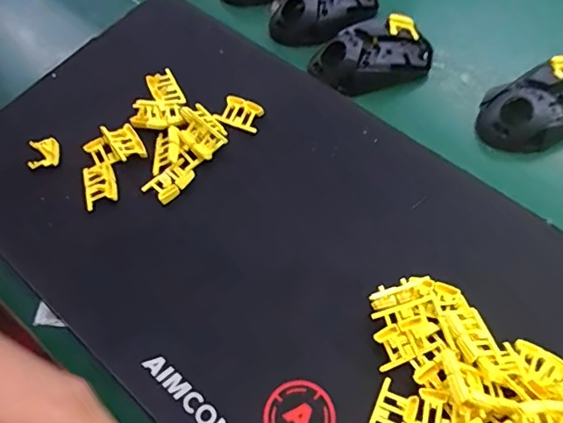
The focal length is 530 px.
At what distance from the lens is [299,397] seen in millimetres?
362

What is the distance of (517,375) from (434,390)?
5.4 centimetres

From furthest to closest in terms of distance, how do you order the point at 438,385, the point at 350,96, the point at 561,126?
the point at 350,96 → the point at 561,126 → the point at 438,385

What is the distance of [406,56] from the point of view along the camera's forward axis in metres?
0.494

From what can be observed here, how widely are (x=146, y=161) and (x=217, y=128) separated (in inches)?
2.75

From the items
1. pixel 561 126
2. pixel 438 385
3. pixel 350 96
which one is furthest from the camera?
pixel 350 96

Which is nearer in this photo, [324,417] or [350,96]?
[324,417]

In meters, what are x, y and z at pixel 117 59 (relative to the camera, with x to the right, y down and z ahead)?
(-0.164, -0.152, 0.526)

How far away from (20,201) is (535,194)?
45.2 cm

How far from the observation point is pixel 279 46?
0.545 m

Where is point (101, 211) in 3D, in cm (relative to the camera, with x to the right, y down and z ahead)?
(-15.4, 0.0, 44.9)

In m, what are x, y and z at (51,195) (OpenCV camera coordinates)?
(-0.200, -0.014, 0.456)

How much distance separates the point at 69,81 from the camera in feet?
1.718

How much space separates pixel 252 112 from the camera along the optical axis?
1.562 feet

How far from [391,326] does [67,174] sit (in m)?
0.307

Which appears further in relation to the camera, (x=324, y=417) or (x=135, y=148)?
(x=135, y=148)

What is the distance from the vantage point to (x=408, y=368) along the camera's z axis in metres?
0.360

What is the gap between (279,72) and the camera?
1.710 feet

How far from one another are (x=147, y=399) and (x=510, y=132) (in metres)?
0.361

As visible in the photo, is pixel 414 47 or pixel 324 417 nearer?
pixel 324 417

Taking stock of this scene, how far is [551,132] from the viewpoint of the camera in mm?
444

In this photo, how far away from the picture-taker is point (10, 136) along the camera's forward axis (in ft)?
1.584

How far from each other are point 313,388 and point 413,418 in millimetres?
68
